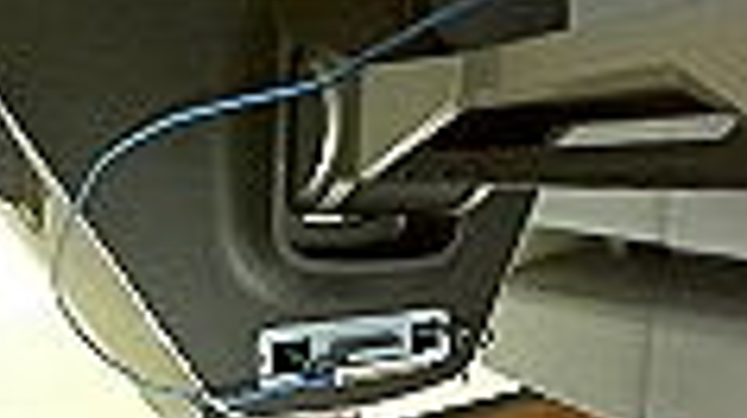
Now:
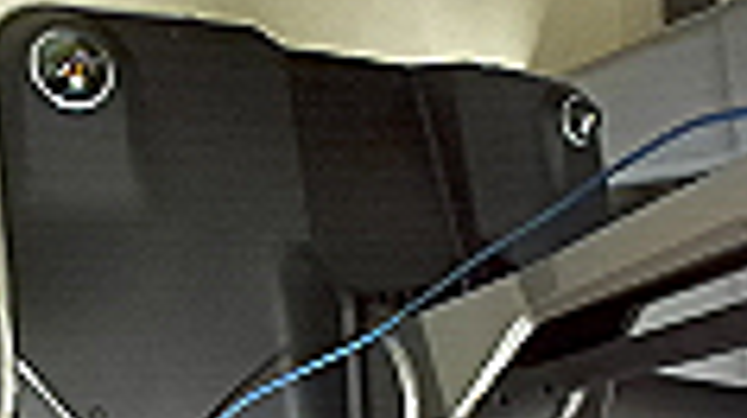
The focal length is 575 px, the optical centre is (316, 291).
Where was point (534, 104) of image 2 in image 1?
out of view
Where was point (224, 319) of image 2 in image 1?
[160, 34]
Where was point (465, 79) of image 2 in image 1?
out of view
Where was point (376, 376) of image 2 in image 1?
[306, 108]
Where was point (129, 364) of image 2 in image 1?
[57, 55]
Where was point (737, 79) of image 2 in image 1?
out of view
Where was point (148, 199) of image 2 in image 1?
out of view
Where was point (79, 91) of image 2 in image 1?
out of view
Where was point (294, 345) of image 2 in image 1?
[229, 76]
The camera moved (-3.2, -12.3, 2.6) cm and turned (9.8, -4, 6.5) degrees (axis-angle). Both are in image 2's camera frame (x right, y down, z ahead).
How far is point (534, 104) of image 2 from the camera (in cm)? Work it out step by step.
Same point in image 1: out of view, so can't triangulate
Depth by eye ≈ 64.3 cm
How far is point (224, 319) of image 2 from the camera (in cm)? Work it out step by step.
Same point in image 1: (160, 34)
Lens distortion: small
With the camera's turn undone = (160, 34) rotated by (-9.8, 4, -6.5) degrees = (189, 163)
Disparity in y = 163 - 319 = -156 px
Pixels from centre = 163 - 291 = -128 px
Depth = (focal length * move down - pixels from centre * move ahead) / disparity = (575 * (-12.3) - (-128) * 2.6) / (-156) = (-7072.5 - (-332.8)) / (-156) = -6739.7 / (-156) = 43.2 cm
